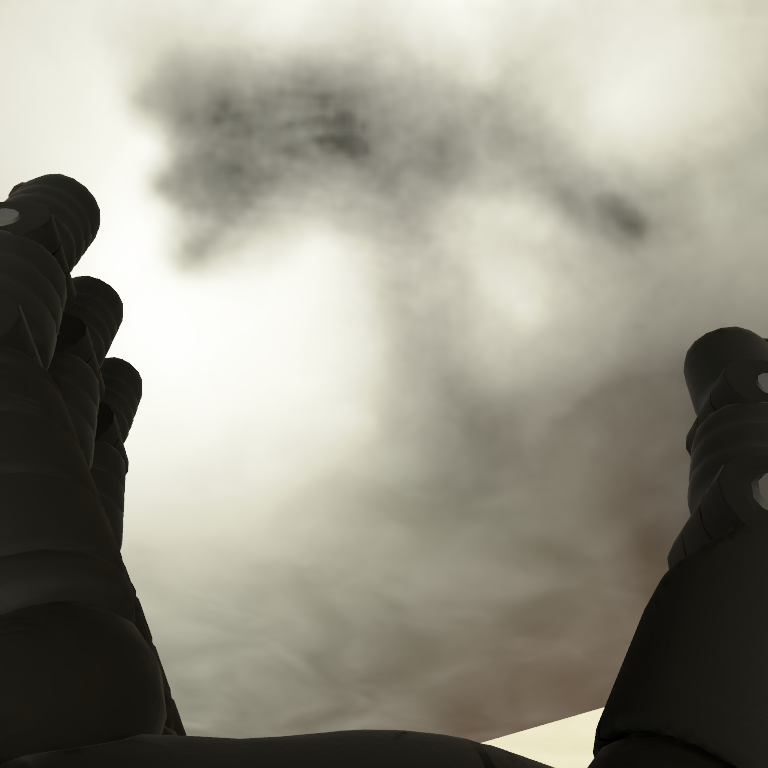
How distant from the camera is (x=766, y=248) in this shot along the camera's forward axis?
0.527 ft

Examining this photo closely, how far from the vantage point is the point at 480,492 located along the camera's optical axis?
0.23 metres

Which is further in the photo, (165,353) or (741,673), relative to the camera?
(165,353)

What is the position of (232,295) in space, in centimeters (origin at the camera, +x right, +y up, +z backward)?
(-4.6, 2.7, -17.4)

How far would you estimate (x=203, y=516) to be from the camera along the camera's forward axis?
9.51 inches

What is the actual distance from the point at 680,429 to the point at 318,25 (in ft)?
0.57

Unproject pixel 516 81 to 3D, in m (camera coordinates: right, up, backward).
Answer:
(0.032, 0.072, -0.136)

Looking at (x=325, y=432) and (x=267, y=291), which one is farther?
(x=325, y=432)

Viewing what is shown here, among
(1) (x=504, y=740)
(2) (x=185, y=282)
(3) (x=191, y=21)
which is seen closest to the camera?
(3) (x=191, y=21)

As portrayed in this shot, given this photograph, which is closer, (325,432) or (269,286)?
(269,286)

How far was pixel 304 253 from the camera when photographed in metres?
0.17

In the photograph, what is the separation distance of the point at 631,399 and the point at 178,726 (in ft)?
0.55

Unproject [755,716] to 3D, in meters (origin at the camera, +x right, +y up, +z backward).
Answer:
(0.039, -0.035, -0.060)

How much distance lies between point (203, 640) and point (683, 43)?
0.33 m

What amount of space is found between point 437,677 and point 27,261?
1.042ft

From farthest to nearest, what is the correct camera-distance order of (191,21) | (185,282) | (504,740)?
1. (504,740)
2. (185,282)
3. (191,21)

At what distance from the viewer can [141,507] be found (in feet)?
0.78

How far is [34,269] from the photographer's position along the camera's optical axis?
8.7cm

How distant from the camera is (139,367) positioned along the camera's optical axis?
192 mm

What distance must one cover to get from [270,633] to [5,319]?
270mm

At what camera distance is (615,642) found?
29.9 centimetres

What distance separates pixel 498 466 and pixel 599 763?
0.16 meters

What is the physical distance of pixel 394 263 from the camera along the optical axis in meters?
0.17
